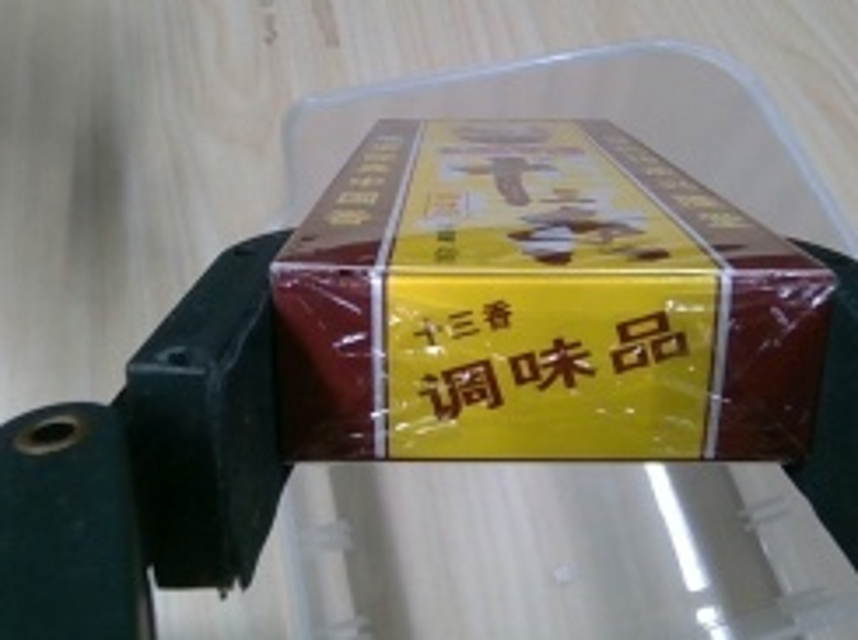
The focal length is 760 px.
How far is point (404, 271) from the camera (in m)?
0.07
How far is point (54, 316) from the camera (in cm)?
25.8
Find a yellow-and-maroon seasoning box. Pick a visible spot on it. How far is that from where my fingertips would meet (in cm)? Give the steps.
Where the fingertips would meet: pixel (514, 271), depth ≈ 11.2 cm
Yellow-and-maroon seasoning box: pixel (544, 309), depth ≈ 7.6 cm
Ahead = object depth - fingertip depth = 7.6 - 11.2 = -3.6 cm
Right of the fingertips ≈ 0.0 cm
Down from the fingertips ≈ 0.2 cm
Distance = sqrt(ahead^2 + right^2 + down^2) = sqrt((-3.6)^2 + 0.0^2 + 0.2^2) = 3.6 cm
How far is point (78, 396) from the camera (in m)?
0.24
